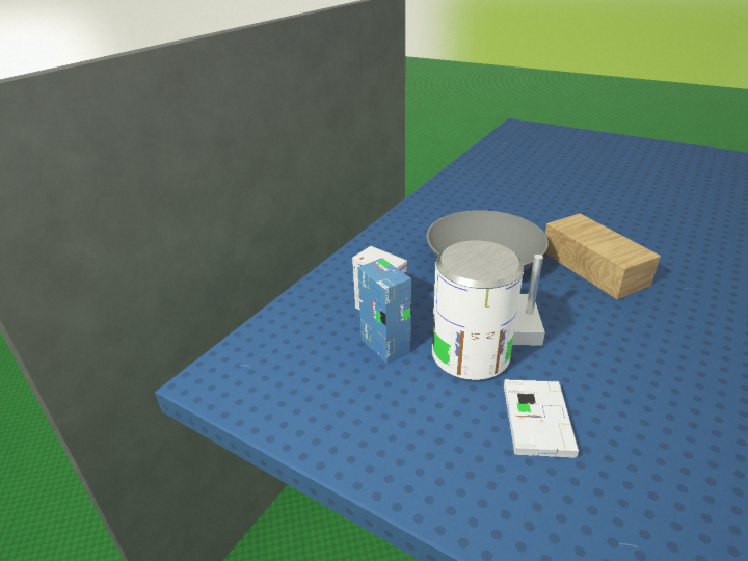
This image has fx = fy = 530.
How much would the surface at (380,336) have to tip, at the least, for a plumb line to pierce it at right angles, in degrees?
90°
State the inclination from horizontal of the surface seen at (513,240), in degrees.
46°
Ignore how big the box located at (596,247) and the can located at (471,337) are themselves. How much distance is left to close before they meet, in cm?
15.6 cm
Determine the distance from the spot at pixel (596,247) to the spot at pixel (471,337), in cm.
23.6 cm
